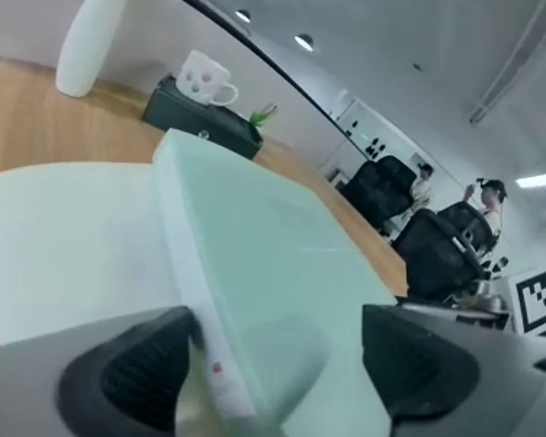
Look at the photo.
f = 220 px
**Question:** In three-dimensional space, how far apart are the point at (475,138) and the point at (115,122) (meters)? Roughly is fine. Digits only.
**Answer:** 5.66

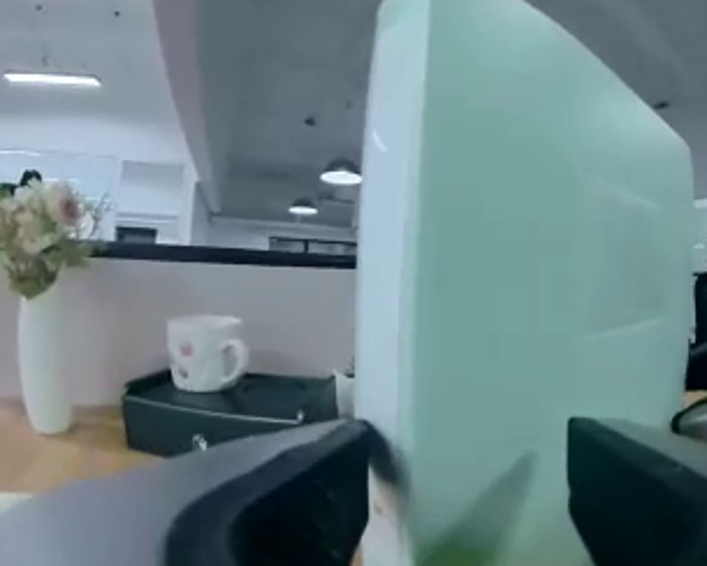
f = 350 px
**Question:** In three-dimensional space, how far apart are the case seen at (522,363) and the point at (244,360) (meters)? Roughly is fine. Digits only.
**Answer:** 0.41

